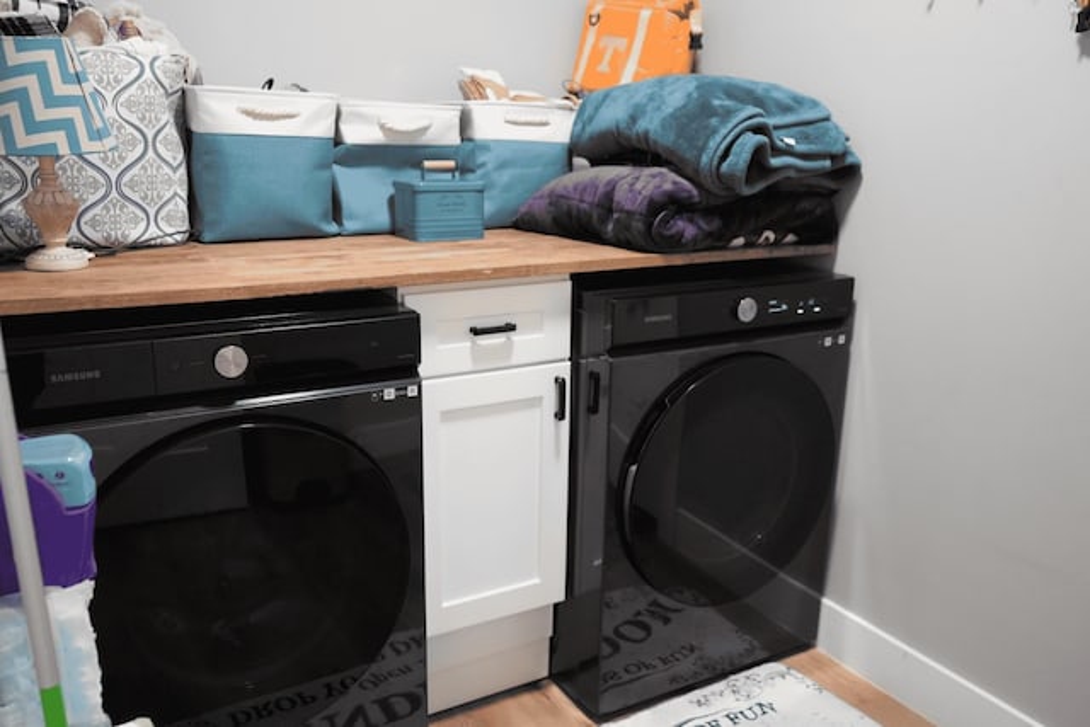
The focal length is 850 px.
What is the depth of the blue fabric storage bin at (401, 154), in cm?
191.5
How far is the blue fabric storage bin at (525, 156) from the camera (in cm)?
206.6
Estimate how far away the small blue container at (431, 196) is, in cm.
183.3
